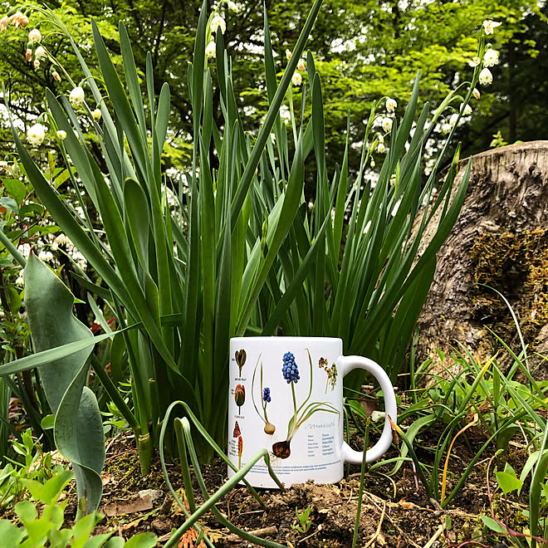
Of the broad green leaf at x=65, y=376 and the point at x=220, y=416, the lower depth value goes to the broad green leaf at x=65, y=376.
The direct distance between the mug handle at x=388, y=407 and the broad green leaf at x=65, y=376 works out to 21.5 centimeters.
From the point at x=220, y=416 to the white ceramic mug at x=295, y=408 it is 8.0 centimeters.
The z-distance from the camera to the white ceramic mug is 52.3 centimeters.
